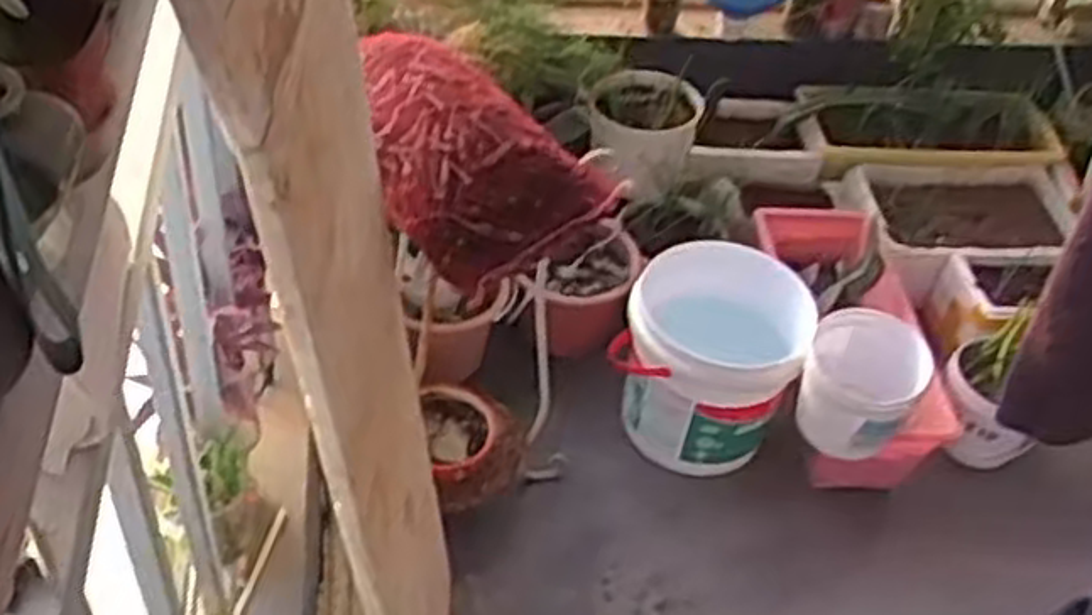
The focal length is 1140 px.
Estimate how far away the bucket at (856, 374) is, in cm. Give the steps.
Edges: (860, 307), (860, 460)
Actual size ~ 20.6 cm
Apparent size = 460 - 307 = 153 px
Depth = focal length * actual size / apparent size = 1140 * 20.6 / 153 = 153.5 cm
